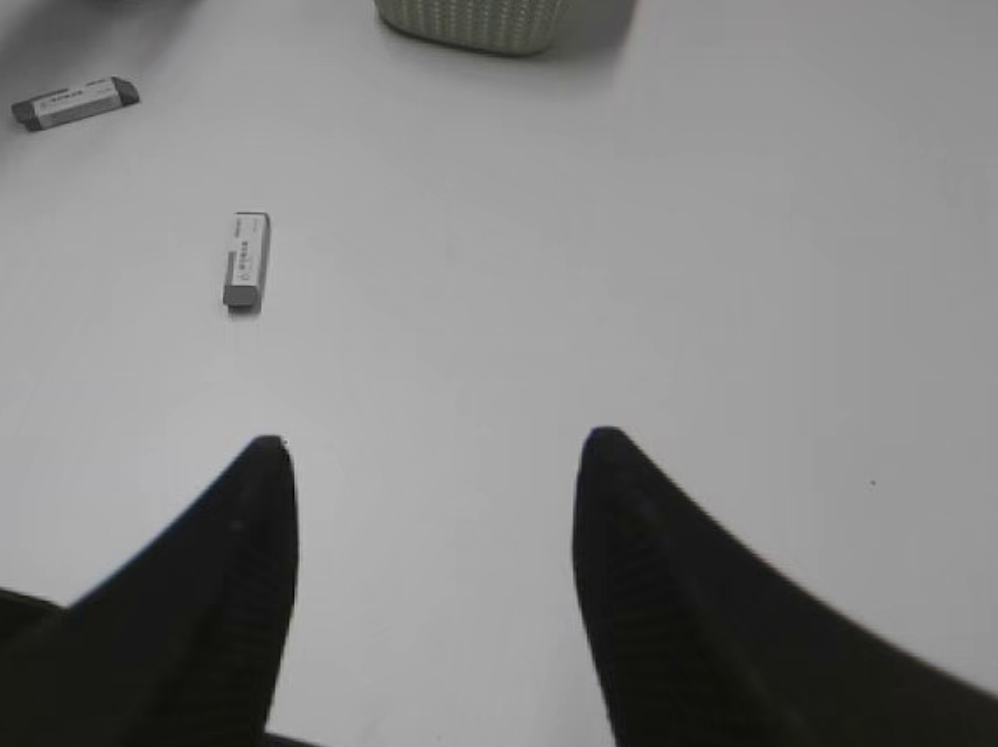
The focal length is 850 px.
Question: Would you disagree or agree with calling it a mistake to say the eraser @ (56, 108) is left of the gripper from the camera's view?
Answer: disagree

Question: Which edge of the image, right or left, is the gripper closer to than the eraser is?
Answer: right

